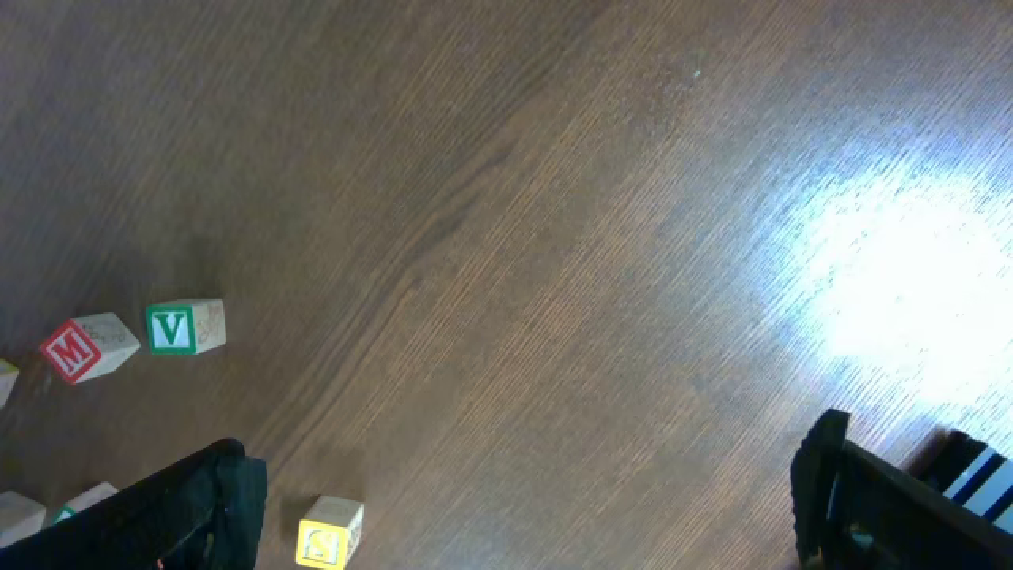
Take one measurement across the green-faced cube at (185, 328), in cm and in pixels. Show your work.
Actual size ≈ 3.2 cm
Opposite edges: (185, 300), (185, 353)
Size in pixels = 353 - 300 = 53 px
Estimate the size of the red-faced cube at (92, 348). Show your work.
Actual size ≈ 4.0 cm
Opposite edges: (68, 320), (111, 371)
Size in pixels = √((111 - 68)² + (371 - 320)²) = 67 px
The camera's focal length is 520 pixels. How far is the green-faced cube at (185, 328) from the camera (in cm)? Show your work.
Depth = focal length × actual size / size in pixels = 520 × 3.2 / 53 = 31.4 cm
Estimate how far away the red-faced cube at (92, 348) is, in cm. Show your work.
Depth = focal length × actual size / size in pixels = 520 × 4.0 / 67 = 31.0 cm
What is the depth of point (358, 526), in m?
0.330
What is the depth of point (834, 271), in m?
0.301
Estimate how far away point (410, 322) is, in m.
0.324
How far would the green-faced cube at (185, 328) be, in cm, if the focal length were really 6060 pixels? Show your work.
Depth = focal length × actual size / size in pixels = 6060 × 3.2 / 53 = 365.9 cm
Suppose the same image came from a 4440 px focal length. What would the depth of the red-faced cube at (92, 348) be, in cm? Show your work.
Depth = focal length × actual size / size in pixels = 4440 × 4.0 / 67 = 265.1 cm
